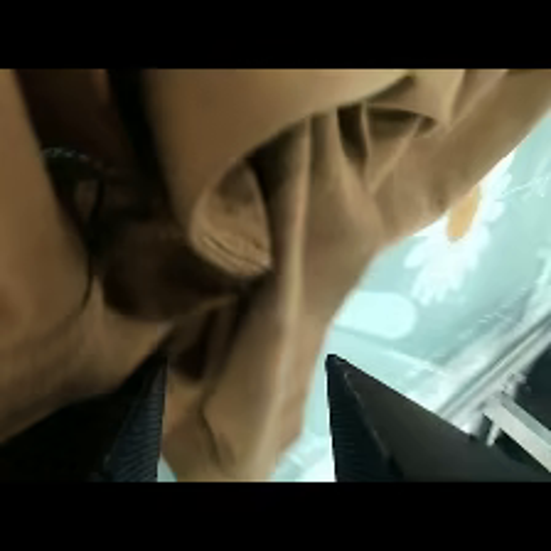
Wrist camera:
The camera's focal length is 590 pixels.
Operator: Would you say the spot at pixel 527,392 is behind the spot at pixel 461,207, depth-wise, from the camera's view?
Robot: Yes.
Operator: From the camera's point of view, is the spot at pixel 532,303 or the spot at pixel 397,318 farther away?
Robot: spot at pixel 532,303
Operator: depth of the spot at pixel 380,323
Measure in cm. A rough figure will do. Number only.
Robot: 34
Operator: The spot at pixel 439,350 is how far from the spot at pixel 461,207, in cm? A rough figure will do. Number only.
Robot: 11
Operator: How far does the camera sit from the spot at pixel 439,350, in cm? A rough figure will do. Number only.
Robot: 42
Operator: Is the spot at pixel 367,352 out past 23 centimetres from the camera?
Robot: Yes.
